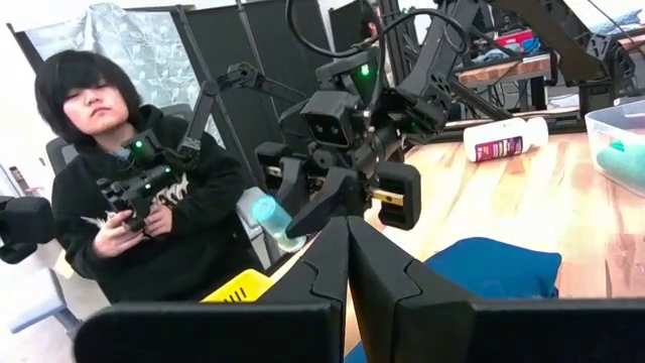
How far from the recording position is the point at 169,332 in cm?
3.4

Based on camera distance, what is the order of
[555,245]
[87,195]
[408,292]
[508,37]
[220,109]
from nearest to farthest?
[408,292] < [555,245] < [87,195] < [508,37] < [220,109]

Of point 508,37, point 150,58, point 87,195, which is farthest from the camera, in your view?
point 150,58

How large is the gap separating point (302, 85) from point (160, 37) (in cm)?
145.8

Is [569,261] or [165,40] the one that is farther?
[165,40]

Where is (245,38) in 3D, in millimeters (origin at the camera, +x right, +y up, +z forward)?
(-654, 1229, 2837)

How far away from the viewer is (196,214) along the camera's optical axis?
873 millimetres

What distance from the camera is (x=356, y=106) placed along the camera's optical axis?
0.317 metres

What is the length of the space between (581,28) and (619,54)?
9.5 centimetres

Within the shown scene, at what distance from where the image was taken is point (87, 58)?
0.781 m

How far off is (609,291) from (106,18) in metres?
2.512

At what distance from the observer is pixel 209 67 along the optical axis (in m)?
2.564

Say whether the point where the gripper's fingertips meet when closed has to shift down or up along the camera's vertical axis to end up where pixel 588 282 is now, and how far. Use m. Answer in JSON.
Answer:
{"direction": "down", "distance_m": 0.078}

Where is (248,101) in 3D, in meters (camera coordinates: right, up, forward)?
(-0.640, 0.699, 2.903)

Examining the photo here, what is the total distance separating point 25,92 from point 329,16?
280.5 centimetres

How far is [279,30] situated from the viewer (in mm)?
3123

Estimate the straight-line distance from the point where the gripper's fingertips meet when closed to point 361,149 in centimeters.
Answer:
21.9

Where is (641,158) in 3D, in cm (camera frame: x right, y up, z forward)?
(37.8, 2.5, 38.1)

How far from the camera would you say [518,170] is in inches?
21.57

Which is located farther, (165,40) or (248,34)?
(248,34)

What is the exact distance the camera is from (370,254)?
7.8 centimetres

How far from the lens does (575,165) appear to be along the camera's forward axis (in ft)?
1.676

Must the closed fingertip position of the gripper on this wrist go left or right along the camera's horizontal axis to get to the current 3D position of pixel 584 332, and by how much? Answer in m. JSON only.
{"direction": "right", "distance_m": 0.018}

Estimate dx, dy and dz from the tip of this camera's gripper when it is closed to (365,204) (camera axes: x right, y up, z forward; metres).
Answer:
(0.032, -0.005, 0.206)

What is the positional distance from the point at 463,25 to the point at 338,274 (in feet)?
1.478

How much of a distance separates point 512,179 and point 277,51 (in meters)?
2.948
